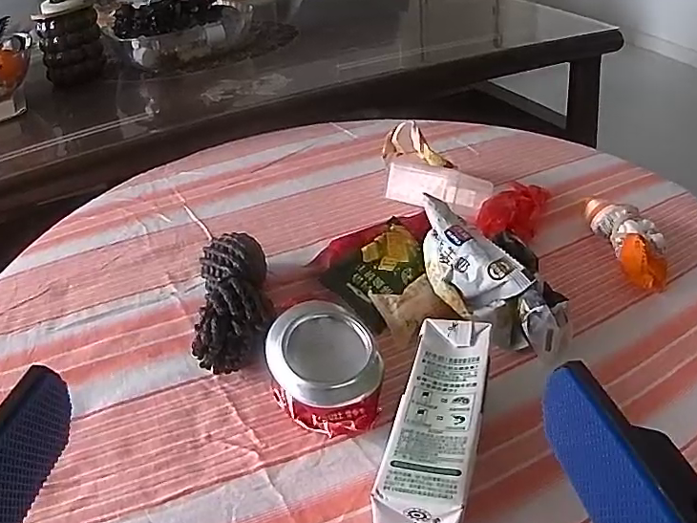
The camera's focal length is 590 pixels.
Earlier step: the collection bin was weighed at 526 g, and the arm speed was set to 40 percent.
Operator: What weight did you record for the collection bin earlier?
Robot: 526 g
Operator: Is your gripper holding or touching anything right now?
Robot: No, the blue jaws are open and not holding anything.
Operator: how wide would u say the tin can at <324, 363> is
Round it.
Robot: About 6 centimetres
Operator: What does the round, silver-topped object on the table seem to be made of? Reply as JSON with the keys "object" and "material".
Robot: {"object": "can", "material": "metal"}
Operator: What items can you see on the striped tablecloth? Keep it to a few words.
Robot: Can, carton, crumpled wrappers, clear plastic box, red plastic, dark knobbly object, orange-and-white object, peel-like scrap
